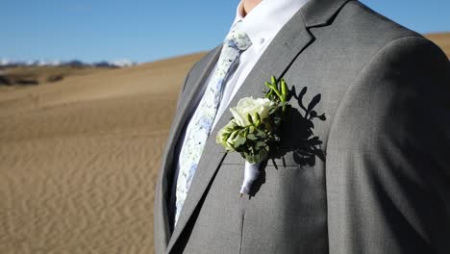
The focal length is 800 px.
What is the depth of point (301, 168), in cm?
83.2
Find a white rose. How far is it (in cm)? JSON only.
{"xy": [251, 110], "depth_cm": 84.7}
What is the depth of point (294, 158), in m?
0.838
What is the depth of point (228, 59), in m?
1.001
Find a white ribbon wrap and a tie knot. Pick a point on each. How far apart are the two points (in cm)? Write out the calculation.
White ribbon wrap: pixel (249, 177), depth ≈ 85.7 cm
Tie knot: pixel (237, 38), depth ≈ 99.4 cm
Difference across the image ≈ 16.4 cm
Depth difference = 99.4 − 85.7 = 13.7 cm
Straight-line distance = √(difference across the image² + depth difference²) = √(16.4² + 13.7²) = 21.4 cm
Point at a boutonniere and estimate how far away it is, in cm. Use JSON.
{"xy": [256, 128], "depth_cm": 85.5}
